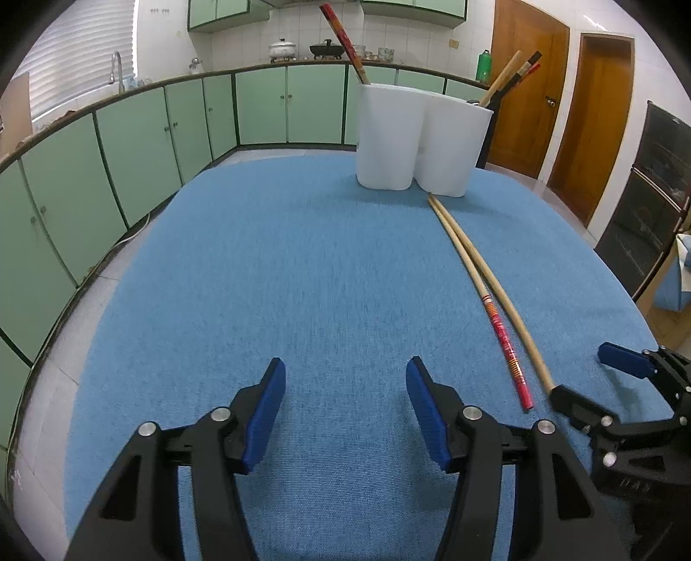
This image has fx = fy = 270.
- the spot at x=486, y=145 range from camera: 1653 millimeters
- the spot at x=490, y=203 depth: 297 millimeters
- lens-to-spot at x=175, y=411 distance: 111 millimeters
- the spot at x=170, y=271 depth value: 182 millimeters
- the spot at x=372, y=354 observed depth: 145 millimeters
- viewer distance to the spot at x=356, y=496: 93 millimeters
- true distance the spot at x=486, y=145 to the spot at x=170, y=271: 2269 millimeters
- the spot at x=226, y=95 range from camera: 1492 millimeters
